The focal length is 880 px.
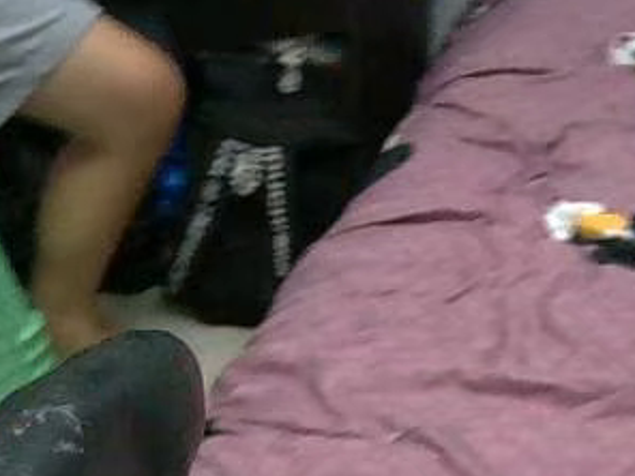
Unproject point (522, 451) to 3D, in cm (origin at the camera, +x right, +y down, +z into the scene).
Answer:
(12.1, 12.7, 50.0)

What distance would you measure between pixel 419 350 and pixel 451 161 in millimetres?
293

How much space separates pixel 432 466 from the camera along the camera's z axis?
0.496 m

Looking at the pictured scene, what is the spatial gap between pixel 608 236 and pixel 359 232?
0.214 meters

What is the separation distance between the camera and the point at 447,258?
70.8cm

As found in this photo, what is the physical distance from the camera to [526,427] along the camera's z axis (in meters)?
0.521

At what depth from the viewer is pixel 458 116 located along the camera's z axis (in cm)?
93.5

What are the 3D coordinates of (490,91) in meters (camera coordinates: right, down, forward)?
(0.195, -0.164, 0.986)

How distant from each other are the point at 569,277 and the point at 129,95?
542 mm

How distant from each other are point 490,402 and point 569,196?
303 millimetres

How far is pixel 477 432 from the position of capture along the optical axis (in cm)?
51.8

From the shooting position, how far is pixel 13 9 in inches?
36.86

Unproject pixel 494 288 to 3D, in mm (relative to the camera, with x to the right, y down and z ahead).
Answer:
(138, 40, 670)

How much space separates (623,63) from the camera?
106.5cm

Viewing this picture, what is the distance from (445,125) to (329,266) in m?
0.276

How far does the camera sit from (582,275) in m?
0.671

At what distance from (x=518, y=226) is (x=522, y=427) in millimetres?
263

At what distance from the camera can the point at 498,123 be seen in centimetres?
91.2

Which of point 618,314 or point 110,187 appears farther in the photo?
point 110,187
